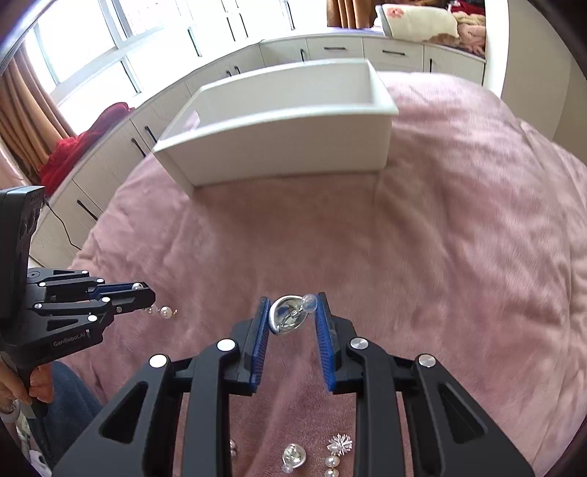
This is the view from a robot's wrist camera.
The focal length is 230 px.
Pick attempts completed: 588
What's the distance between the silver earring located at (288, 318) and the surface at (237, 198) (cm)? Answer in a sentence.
The distance is about 20.8 cm.

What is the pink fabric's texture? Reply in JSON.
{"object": "pink fabric", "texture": "soft and wrinkled"}

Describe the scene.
A black two-fingered gripper holds a small shiny silver piece above a bed or similar surface covered in wrinkled pink fabric. Small pieces of jewelry with pearl-like beads lie on the fabric, and an open white box sits further back. At the left, a person's hand holds another black gripper, with cabinets, windows and curtains behind.

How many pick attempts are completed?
588 pick attempts

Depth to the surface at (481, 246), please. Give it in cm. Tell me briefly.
Roughly 14.7 cm from the viewpoint.

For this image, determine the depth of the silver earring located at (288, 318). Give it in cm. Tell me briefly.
Somewhere near 10.9 cm.

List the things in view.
There are two black grippers, a person's hand, small jewelry pieces, a white box, pink fabric, pale cabinets, windows, brown curtains, a red cloth and a pale cushion.

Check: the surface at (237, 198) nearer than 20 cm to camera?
No

